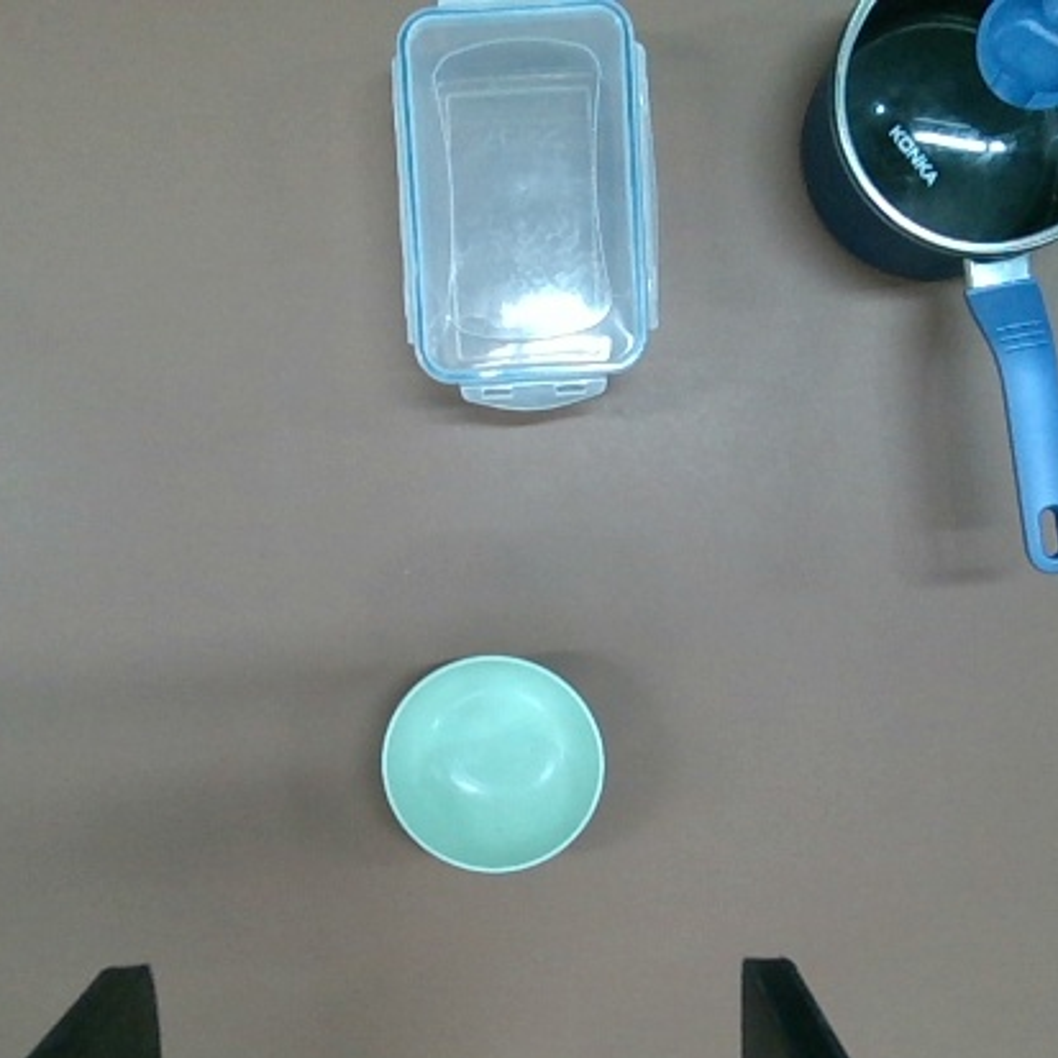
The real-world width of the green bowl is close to 5.4 inches.
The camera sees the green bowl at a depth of 25.0 inches.
